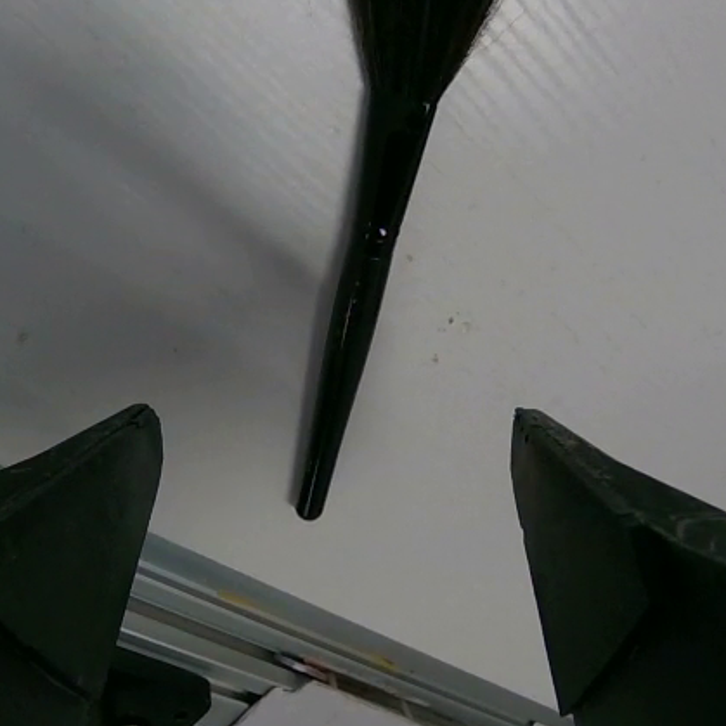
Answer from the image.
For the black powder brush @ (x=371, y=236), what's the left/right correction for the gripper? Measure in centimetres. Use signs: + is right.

+0.9

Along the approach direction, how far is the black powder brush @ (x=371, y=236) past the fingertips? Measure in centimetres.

7.1

